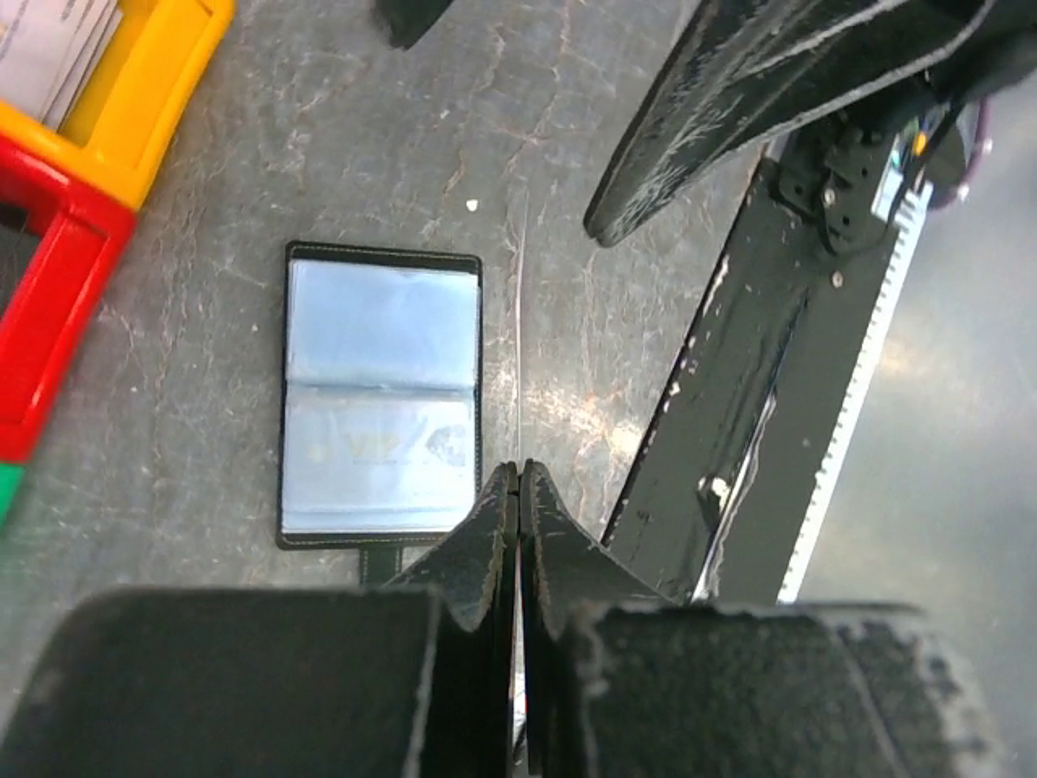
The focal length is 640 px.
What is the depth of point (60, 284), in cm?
26.6
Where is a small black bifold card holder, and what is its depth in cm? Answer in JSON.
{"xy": [383, 333], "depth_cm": 33.2}
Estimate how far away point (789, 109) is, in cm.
12.4
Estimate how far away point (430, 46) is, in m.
0.365
